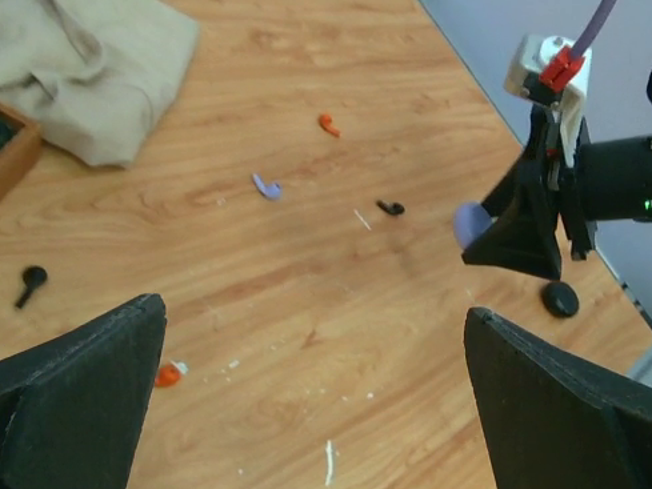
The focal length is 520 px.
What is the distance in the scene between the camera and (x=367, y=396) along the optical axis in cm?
45.3

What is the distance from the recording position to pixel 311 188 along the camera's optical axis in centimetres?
54.0

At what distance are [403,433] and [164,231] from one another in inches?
10.57

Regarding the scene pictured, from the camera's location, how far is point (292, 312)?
45.6 cm

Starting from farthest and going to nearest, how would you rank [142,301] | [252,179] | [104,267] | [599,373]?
[252,179]
[104,267]
[142,301]
[599,373]

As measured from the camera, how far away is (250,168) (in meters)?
0.51

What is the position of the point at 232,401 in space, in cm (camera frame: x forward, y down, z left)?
(39.2, 11.9, 7.1)

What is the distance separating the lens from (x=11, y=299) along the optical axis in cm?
34.9

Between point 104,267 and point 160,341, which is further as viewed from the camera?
point 104,267

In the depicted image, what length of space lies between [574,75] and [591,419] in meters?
0.28

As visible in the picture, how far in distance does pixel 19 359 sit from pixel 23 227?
1.085ft

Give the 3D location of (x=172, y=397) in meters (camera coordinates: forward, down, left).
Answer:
(0.371, 0.110, 0.111)

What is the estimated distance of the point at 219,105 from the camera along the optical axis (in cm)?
53.3

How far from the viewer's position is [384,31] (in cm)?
77.2

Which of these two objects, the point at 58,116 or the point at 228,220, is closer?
the point at 58,116

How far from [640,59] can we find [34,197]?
2.588 ft

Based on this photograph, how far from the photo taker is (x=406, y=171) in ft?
2.07

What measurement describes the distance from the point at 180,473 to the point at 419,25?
0.74 metres

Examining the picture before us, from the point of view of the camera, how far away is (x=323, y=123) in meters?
0.60

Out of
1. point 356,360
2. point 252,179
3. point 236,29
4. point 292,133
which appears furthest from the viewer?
point 236,29

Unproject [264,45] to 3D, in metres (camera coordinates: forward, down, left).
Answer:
(0.616, -0.236, 0.073)

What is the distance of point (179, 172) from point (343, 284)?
0.604 feet

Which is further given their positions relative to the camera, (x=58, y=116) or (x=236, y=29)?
(x=236, y=29)
